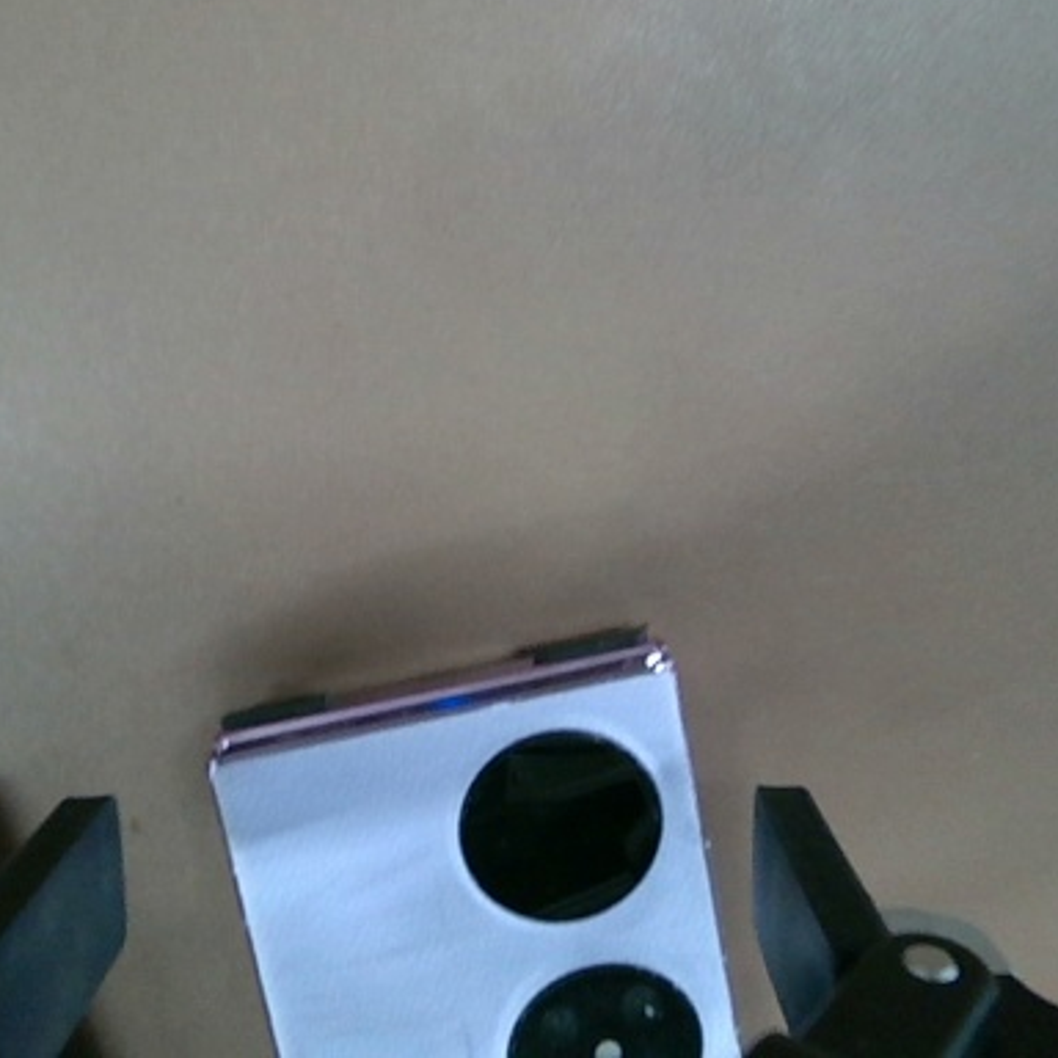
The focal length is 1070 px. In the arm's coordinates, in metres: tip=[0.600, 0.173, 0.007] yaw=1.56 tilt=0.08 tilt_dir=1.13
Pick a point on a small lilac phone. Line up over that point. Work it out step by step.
Small lilac phone: at (480, 872)
Spot straight below the gripper: (442, 808)
Offset right in the image ≈ 0.005 m
Offset up in the image ≈ -0.011 m
Image right, in the arm's axes = (cos(yaw), sin(yaw)) = (cos(1.56), sin(1.56)) = (0.011, 1.000)
Image up, in the arm's axes = (-sin(yaw), cos(yaw)) = (-1.000, 0.011)
Move = offset right · image right + offset up · image up = 0.005 · (0.011, 1.000) + (-0.011) · (-1.000, 0.011) = (0.011, 0.005) m
New position = tip + move = (0.600, 0.173) + (0.011, 0.005) = (0.611, 0.178) m
Distance to move = √(0.011² + 0.005²) = 0.012 m
Lined up to begin with (within 0.02 m)? 0.012 < 0.02, so yes
